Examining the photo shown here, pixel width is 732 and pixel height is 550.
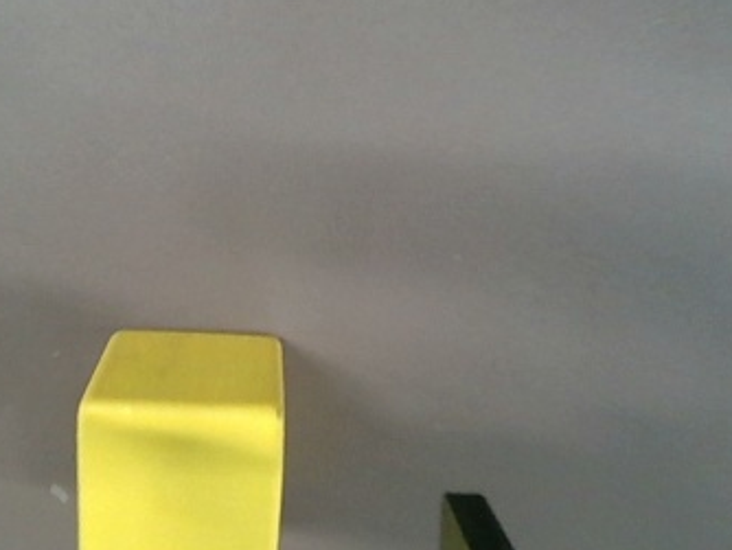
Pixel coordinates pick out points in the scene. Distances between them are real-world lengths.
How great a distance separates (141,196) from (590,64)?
0.419ft

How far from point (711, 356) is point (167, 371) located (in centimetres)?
15.5

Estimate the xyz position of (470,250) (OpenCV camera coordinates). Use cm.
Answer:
(2.9, -0.7, 24.5)

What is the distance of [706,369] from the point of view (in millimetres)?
261

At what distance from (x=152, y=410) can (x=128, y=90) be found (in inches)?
3.40

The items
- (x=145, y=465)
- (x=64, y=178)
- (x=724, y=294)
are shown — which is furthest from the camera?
(x=724, y=294)

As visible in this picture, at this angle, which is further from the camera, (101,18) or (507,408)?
(507,408)

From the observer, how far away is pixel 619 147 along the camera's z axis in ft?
0.788

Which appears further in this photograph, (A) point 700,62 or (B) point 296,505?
(B) point 296,505

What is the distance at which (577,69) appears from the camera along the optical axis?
23.3 cm

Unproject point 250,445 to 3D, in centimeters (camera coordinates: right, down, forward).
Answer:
(-2.8, 4.1, 20.8)

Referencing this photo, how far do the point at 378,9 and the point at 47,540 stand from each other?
18.9 centimetres

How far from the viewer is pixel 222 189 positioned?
0.766 feet

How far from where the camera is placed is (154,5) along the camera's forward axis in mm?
217

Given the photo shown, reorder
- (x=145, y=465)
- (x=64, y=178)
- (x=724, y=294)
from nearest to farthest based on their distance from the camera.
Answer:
(x=145, y=465) → (x=64, y=178) → (x=724, y=294)

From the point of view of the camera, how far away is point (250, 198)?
0.235m

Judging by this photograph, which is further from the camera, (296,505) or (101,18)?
(296,505)

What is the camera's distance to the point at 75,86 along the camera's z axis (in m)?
0.221

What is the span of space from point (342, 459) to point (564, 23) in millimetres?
140

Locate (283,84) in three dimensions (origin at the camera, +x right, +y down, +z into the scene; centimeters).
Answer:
(-2.2, -5.2, 22.7)

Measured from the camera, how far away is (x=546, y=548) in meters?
0.275

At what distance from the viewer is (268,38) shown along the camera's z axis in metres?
0.223
